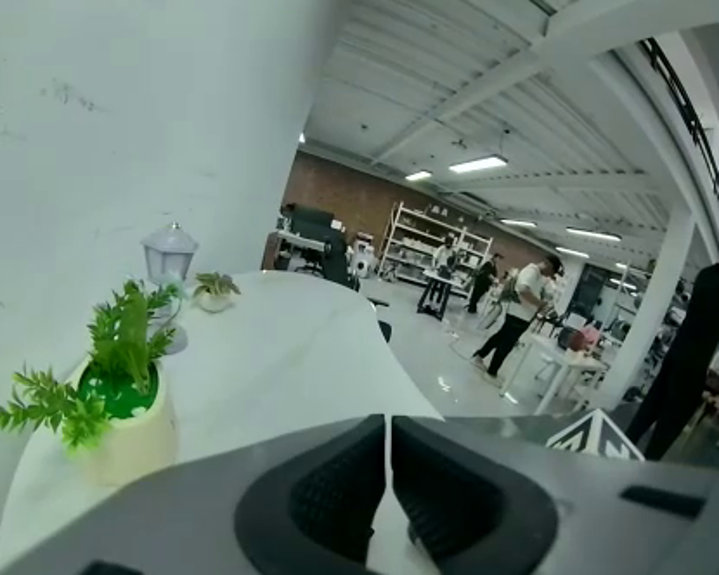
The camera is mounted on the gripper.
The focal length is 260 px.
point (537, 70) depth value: 47.1 in
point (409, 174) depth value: 182.0 in
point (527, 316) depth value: 105.1 in
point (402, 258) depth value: 200.1 in
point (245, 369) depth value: 15.4 in
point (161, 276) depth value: 12.5 in
